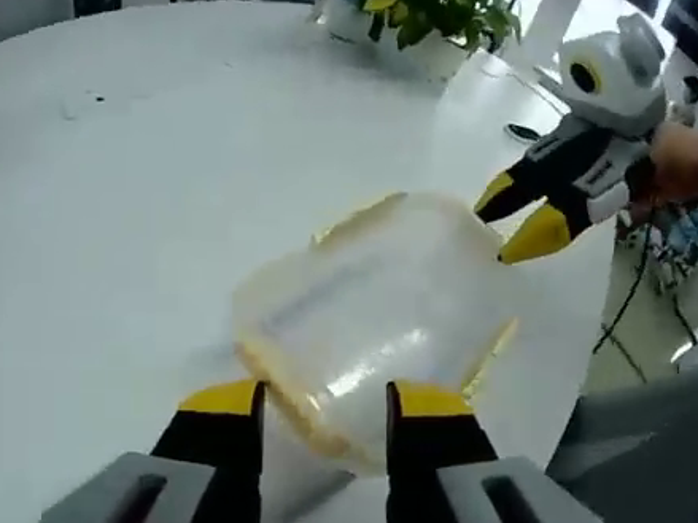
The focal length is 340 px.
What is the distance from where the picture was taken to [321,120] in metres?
0.394

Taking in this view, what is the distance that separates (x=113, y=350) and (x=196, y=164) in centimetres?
19.0

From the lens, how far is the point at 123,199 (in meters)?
0.237

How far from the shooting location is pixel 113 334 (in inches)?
6.89

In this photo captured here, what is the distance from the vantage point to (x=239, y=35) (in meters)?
0.543

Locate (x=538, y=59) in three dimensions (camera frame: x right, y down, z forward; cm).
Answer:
(332.4, -331.7, 432.1)

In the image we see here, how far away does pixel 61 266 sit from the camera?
7.26 inches

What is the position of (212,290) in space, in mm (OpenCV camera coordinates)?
(-93, 21, 218)

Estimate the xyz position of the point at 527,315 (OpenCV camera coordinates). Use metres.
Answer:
(0.168, 0.054, 0.285)

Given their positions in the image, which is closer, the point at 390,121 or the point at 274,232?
the point at 274,232

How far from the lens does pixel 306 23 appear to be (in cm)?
71.2

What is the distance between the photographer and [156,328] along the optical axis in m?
0.189

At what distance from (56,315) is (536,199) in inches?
14.25

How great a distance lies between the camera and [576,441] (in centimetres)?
22.3

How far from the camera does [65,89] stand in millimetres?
306

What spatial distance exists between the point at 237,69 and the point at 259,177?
0.880 ft

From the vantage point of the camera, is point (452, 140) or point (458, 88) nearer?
point (452, 140)

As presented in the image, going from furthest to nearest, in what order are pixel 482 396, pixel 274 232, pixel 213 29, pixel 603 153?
pixel 213 29 → pixel 274 232 → pixel 482 396 → pixel 603 153

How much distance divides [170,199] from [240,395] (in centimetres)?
21.6

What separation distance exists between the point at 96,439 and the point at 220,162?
0.855 ft

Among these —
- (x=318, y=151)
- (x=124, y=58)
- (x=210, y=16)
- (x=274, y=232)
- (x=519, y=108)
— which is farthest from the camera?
(x=519, y=108)

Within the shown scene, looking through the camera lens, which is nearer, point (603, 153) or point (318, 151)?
point (603, 153)

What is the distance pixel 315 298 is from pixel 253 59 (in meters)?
0.451
